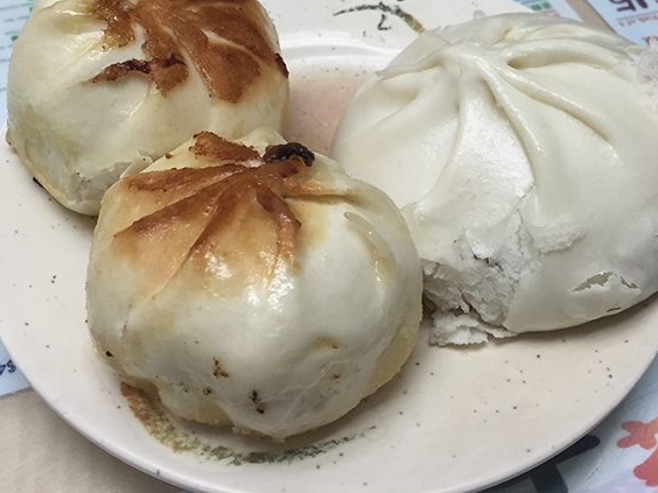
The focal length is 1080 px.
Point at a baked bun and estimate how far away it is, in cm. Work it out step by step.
Position in the image: (252, 286)
Opposite edges: (91, 251), (420, 318)
Span in the image = √((420 − 91)² + (318 − 251)²) = 336 px
Real span ≈ 7.2 cm
Depth = focal length × real span ÷ span in the image = 1080 × 7.2 ÷ 336 = 23.1 cm
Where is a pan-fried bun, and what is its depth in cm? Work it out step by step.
Position in the image: (135, 69)
Opposite edges: (9, 127), (264, 11)
Span in the image = √((264 − 9)² + (127 − 11)²) = 280 px
Real span ≈ 6.9 cm
Depth = focal length × real span ÷ span in the image = 1080 × 6.9 ÷ 280 = 26.6 cm
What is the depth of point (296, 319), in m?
0.22
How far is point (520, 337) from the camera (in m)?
0.27
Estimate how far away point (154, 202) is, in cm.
23.9
